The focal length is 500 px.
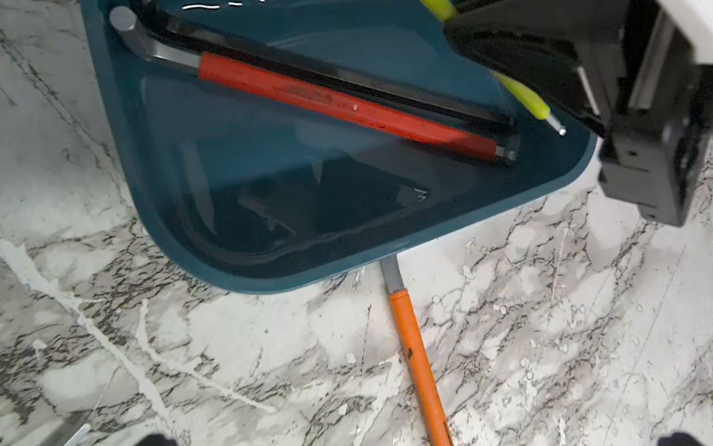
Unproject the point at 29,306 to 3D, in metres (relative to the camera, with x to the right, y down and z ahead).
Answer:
(-0.134, 0.031, 0.225)

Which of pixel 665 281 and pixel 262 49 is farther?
pixel 665 281

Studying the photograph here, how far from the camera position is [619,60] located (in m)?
0.118

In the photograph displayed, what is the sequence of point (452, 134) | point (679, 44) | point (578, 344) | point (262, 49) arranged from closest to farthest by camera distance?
point (679, 44)
point (262, 49)
point (452, 134)
point (578, 344)

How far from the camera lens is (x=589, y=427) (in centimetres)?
31.1

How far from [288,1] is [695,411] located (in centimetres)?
37.7

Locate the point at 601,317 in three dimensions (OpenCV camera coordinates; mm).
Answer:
(166, 59, 325)

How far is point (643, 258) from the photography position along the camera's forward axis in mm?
347

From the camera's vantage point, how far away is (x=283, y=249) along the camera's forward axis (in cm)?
26.0

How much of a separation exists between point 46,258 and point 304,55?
0.499 ft

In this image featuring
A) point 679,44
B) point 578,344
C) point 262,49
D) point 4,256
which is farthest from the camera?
point 578,344

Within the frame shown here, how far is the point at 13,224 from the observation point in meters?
0.226

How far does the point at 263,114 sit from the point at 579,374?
24.5 cm

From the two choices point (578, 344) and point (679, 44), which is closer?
point (679, 44)

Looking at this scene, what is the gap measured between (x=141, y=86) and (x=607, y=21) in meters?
0.212

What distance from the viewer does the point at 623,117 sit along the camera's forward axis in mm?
124

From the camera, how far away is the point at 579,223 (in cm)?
33.1

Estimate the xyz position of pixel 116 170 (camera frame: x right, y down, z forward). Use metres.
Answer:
(-0.109, -0.024, 0.241)

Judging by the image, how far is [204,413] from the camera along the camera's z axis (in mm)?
241

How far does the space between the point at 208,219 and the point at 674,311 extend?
327 millimetres

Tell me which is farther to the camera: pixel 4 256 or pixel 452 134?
pixel 452 134

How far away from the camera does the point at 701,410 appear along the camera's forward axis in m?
0.344

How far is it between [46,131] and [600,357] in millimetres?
334
